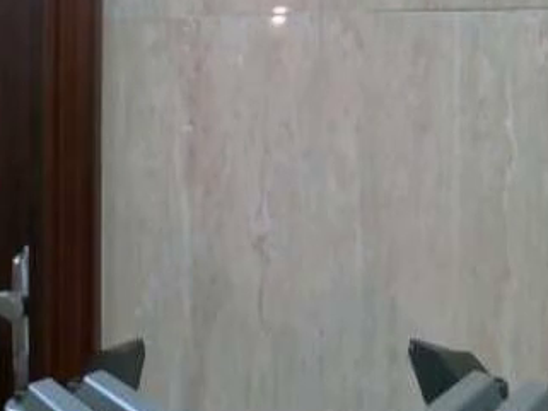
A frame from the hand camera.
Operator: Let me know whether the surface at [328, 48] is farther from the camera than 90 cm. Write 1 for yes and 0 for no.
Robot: 0
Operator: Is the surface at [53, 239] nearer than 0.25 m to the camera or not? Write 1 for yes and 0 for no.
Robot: 0
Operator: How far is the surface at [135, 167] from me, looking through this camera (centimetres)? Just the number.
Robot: 52.9
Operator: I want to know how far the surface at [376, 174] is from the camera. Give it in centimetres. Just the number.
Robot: 51.8
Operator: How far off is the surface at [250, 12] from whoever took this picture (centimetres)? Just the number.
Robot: 52.3
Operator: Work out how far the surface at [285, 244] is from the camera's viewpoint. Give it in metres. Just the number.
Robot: 0.522
